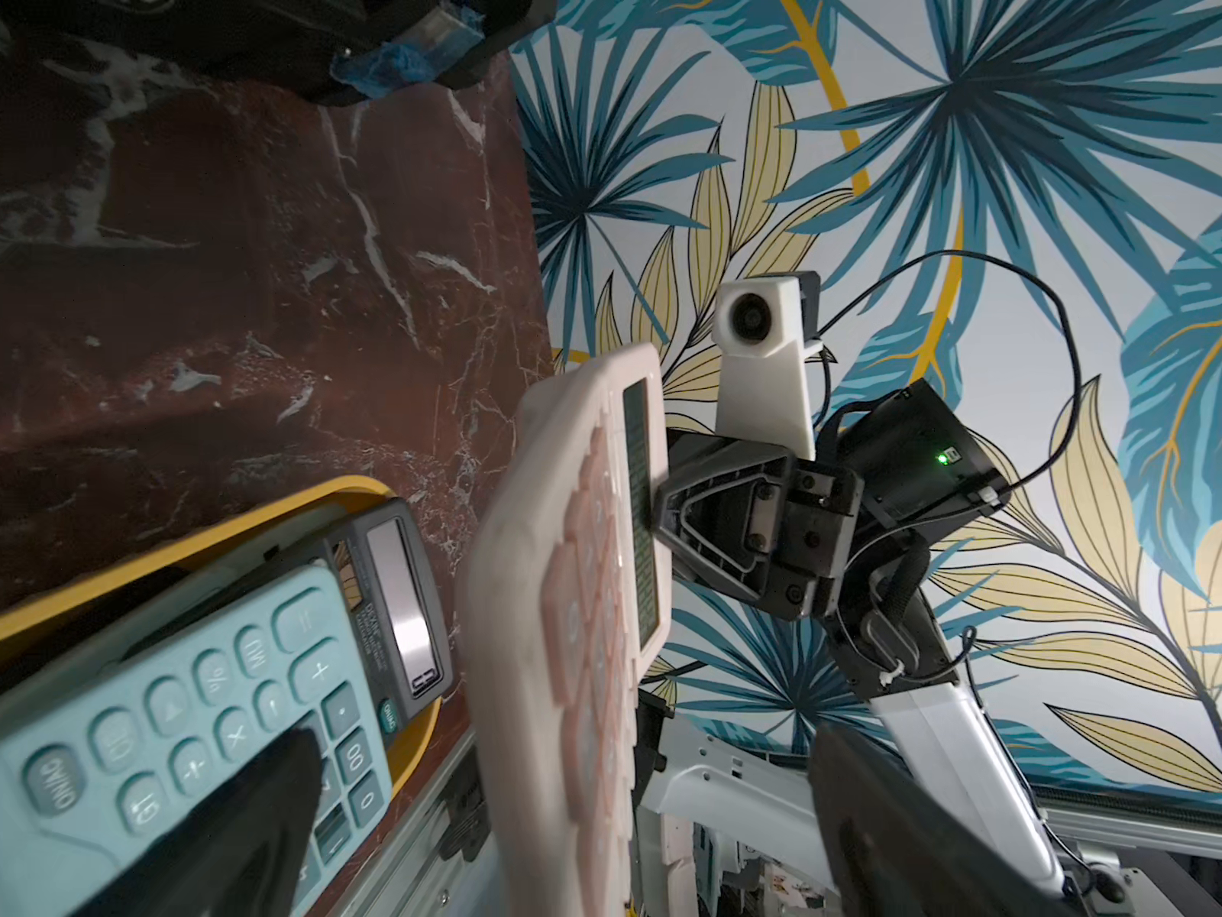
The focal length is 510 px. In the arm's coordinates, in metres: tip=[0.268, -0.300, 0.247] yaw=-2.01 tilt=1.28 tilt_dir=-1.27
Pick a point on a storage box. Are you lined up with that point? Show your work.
Storage box: pixel (71, 591)
Spot straight below the gripper: (96, 691)
Gap right in the picture ≈ -0.002 m
Gap up in the picture ≈ 0.026 m
Picture right, in the arm's axes = (cos(yaw), sin(yaw)) = (cos(-2.01), sin(-2.01)) = (-0.425, -0.905)
Picture up, in the arm's axes = (-sin(yaw), cos(yaw)) = (0.905, -0.425)
Move = gap right · picture right + gap up · picture up = -0.002 · (-0.425, -0.905) + 0.026 · (0.905, -0.425) = (0.024, -0.009) m
New position = tip + move = (0.268, -0.300) + (0.024, -0.009) = (0.292, -0.309) m
Distance to move = √(0.024² + (-0.009)²) = 0.026 m
Lined up (within 0.02 m)? 0.026 ≥ 0.02, so no
